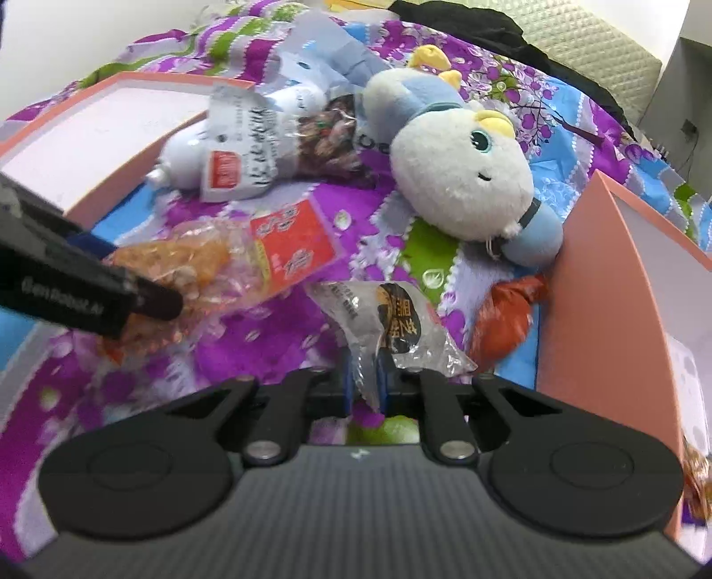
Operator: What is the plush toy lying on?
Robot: The plush toy is lying on the patterned bed cover.
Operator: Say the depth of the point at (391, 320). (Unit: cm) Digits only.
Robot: 15
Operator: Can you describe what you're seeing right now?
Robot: I see my black gripper over a bed with a colourful purple, blue and green cover, where several snack packets and a white and blue plush toy lie between two pink boxes, with another black gripper arm reaching in from the left.
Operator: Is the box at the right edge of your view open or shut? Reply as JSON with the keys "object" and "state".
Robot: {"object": "box at the right edge", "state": "open"}
